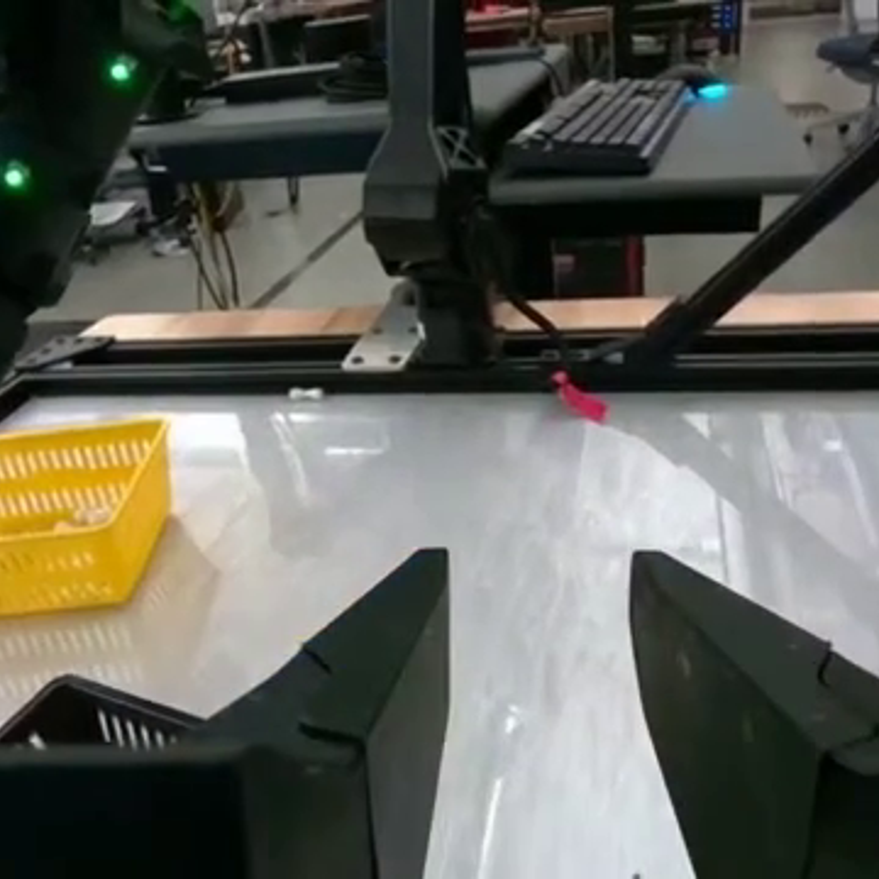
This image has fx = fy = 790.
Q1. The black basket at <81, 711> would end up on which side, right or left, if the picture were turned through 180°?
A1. right

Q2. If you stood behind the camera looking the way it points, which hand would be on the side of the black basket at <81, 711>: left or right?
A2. left

